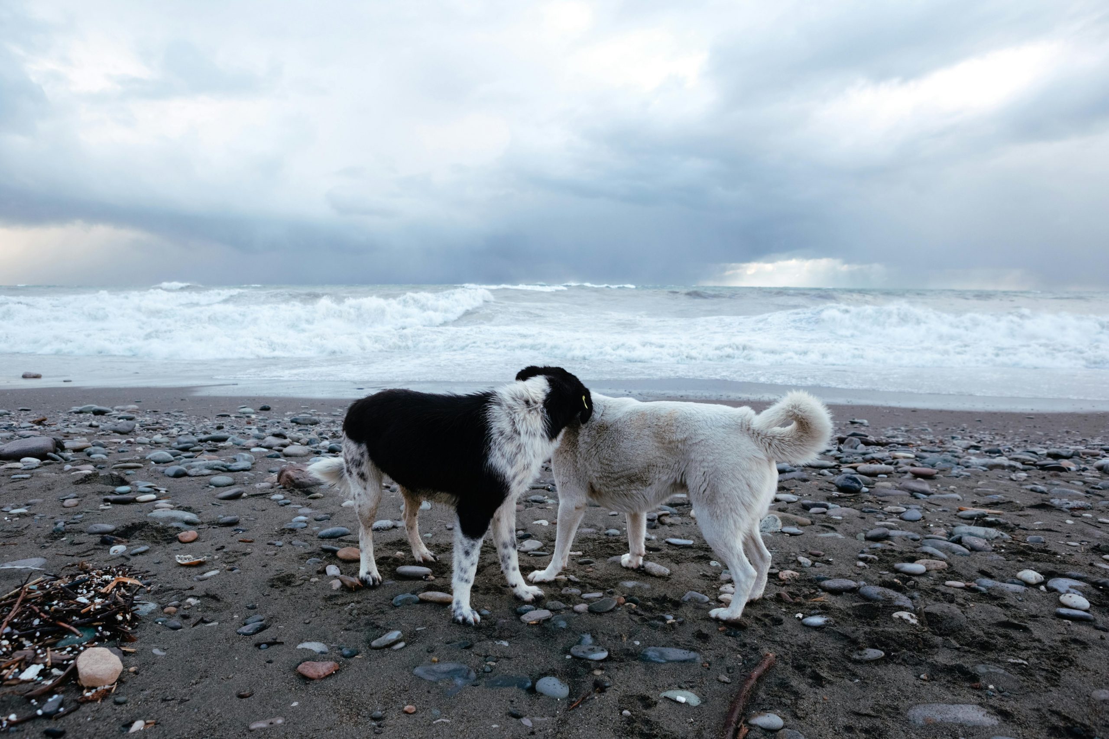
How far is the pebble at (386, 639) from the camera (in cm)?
343.8
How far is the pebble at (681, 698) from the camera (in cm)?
301.8
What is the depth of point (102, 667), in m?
2.904
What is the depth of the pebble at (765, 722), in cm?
282.5
